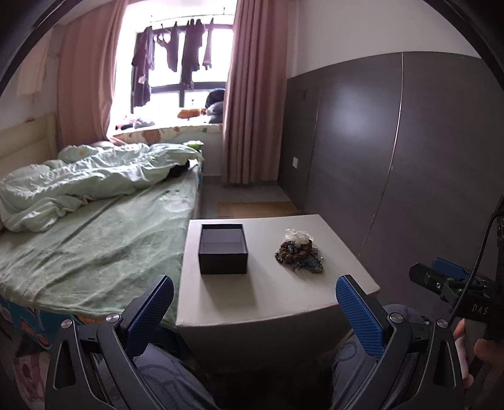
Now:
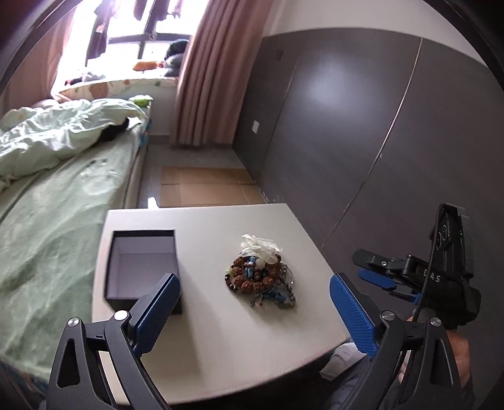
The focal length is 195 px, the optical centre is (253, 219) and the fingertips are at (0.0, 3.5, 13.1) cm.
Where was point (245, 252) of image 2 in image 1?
[288, 239]
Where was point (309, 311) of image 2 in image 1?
[334, 276]
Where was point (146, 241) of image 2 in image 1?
[222, 232]
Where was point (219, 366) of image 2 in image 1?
[269, 302]
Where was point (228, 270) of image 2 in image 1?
[277, 251]
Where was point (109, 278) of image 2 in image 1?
[200, 252]
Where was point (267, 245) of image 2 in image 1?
[301, 232]
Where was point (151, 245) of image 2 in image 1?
[225, 235]
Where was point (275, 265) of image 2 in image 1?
[307, 244]
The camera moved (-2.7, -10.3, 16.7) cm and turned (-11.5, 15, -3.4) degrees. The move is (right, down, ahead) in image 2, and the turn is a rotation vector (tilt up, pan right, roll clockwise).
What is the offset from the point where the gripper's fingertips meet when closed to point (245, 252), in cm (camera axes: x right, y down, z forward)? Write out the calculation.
Match in image 1: (288, 239)
Lens distortion: small
Without the rotation = (288, 239) rotated by (11.5, -15, 3.4) degrees = (236, 200)
Parallax in y = 200 - 252 = -52 px
Pixels from centre = 200 - 219 = -19 px
Depth = (focal length * move down - pixels from centre * move ahead) / parallax = (195 * (-10.3) - (-19) * 16.7) / (-52) = (-2008.5 - (-317.3)) / (-52) = -1691.2 / (-52) = 32.5 cm
Right of the camera = (x - centre x) * depth / focal length = (245 - 253) * 32.5 / 195 = -1.3 cm
Down from the camera = (y - centre y) * depth / focal length = (252 - 219) * 32.5 / 195 = 5.5 cm
From the fingertips = (right, down, depth) - fingertips = (-1.3, 5.5, 32.5) - (0.0, 3.5, 13.1) = (-1.3, 2.0, 19.4) cm
Would closing now pinch that exact spot? no
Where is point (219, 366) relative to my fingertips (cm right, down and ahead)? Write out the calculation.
Match in image 1: (269, 302)
Lens distortion: too large to triangulate
Depth by eye ≈ 19.3 cm
Right of the camera ≈ -4.3 cm
Down from the camera ≈ 18.7 cm
From the fingertips = (right, down, depth) - fingertips = (-4.3, 18.7, 19.3) - (0.0, 3.5, 13.1) = (-4.3, 15.2, 6.2) cm
Would closing now pinch that exact spot? no
